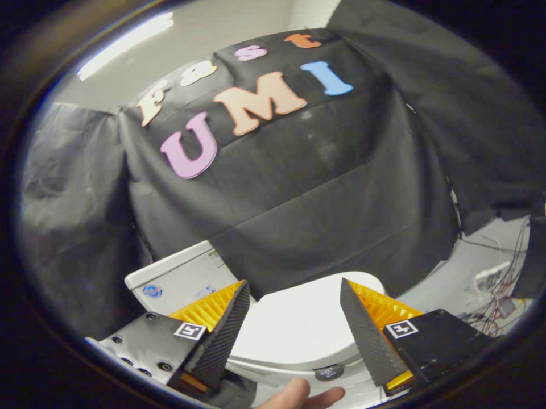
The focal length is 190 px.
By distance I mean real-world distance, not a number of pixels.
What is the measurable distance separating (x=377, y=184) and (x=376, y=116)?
38.6 centimetres

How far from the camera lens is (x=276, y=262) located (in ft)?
2.500

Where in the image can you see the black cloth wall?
[300,188]

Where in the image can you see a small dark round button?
(330,372)

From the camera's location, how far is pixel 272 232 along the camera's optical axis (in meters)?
0.768

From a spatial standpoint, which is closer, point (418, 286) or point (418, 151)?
point (418, 286)

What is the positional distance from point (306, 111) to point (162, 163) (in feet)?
2.470

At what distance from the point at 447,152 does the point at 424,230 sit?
0.511 meters

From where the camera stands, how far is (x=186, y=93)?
757mm

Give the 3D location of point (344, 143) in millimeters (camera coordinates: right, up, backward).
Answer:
(297, 306, -718)

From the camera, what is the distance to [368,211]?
2.336ft

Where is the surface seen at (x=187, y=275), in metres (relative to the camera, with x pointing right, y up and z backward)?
(-0.258, -0.233, -0.472)

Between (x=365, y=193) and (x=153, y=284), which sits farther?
(x=365, y=193)

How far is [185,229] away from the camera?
0.794m

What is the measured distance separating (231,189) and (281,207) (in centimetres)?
23.1

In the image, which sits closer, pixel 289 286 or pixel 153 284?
pixel 153 284

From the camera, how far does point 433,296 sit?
44.4 centimetres

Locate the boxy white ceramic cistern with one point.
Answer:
[180,278]

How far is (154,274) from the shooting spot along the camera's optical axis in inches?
15.29

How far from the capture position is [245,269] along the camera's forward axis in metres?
0.781
